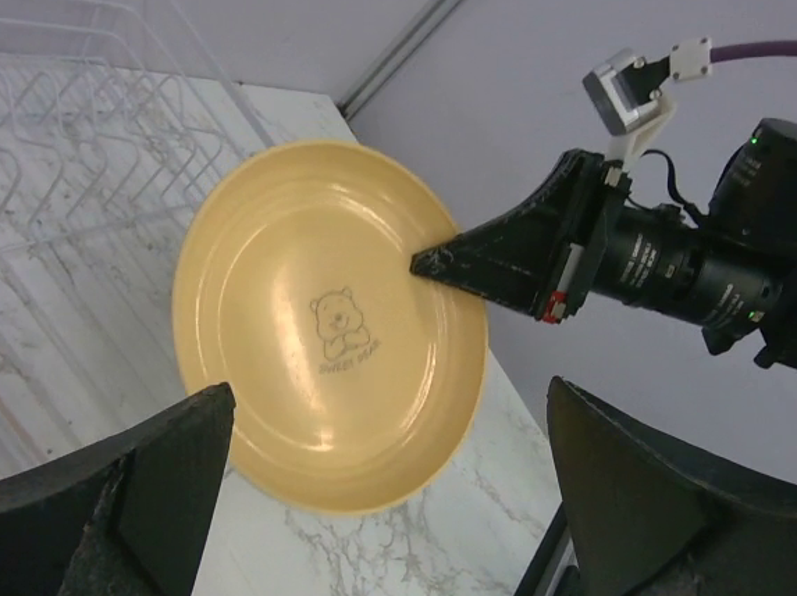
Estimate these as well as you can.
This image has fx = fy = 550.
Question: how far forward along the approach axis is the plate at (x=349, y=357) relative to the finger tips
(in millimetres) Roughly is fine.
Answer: 105 millimeters

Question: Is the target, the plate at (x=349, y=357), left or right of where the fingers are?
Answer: left

